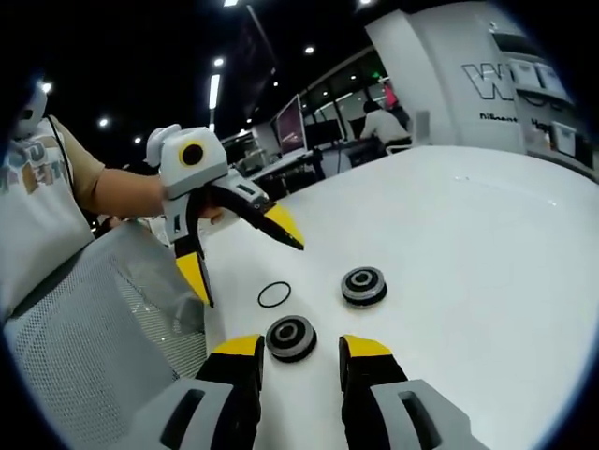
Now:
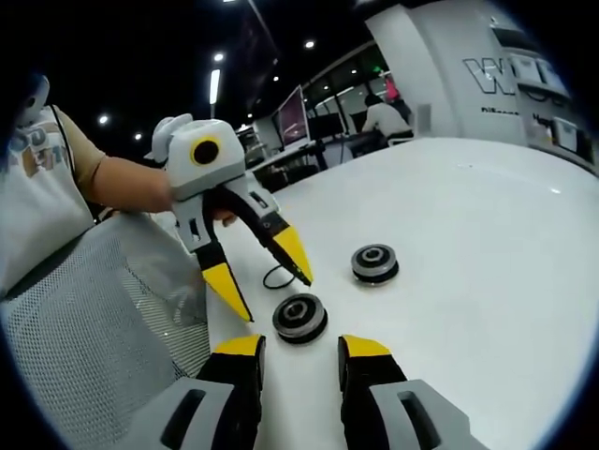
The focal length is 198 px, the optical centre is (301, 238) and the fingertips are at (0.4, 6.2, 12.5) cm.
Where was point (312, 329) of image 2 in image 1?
[303, 349]
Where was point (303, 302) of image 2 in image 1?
[294, 324]
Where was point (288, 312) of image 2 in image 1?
[280, 334]
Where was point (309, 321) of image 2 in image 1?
[299, 341]
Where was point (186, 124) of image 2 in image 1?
[176, 132]
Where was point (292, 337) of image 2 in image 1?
[284, 357]
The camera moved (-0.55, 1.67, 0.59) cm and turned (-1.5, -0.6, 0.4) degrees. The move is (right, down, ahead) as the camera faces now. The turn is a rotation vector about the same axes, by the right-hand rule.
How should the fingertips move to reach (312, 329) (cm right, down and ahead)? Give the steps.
In image 1: (303, 349)
Lens distortion: too large to triangulate
Depth ≈ 13.0 cm
Right of the camera ≈ 0.8 cm
Down from the camera ≈ 6.5 cm
From the fingertips = (right, down, depth) - fingertips = (0.8, 6.5, 13.0) - (0.4, 6.2, 12.5) = (0.4, 0.3, 0.5) cm
Between the fingers? yes
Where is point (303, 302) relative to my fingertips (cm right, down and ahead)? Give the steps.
In image 1: (294, 324)
Lens distortion: too large to triangulate
Depth ≈ 15.0 cm
Right of the camera ≈ 0.1 cm
Down from the camera ≈ 5.0 cm
From the fingertips = (right, down, depth) - fingertips = (0.1, 5.0, 15.0) - (0.4, 6.2, 12.5) = (-0.3, -1.2, 2.5) cm
Between the fingers? no
